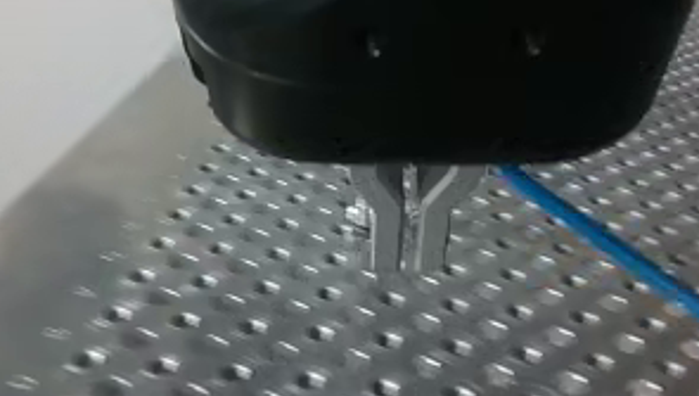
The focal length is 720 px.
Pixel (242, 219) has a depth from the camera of 266 mm.
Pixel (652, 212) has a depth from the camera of 285 mm.
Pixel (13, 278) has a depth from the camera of 226 mm.
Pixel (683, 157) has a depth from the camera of 334 mm.
